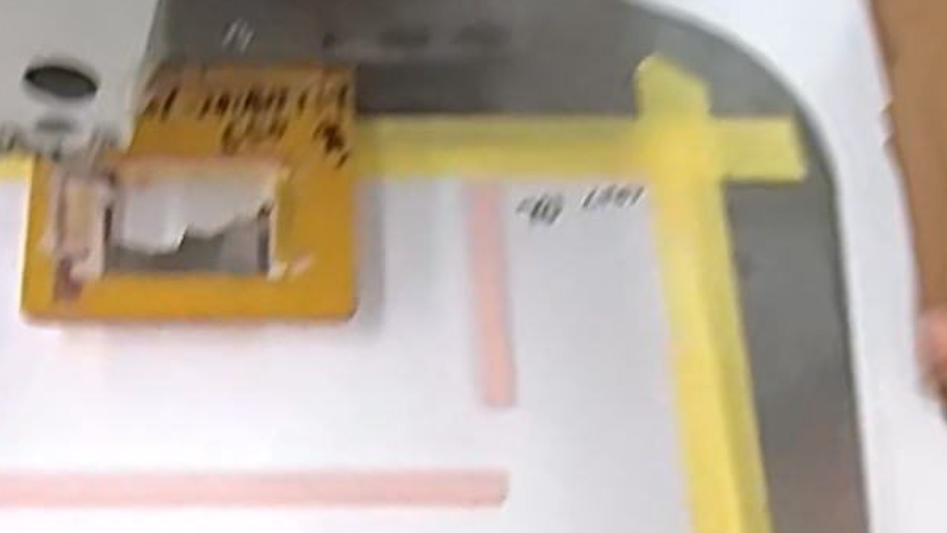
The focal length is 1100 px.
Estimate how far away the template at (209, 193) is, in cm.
36.4
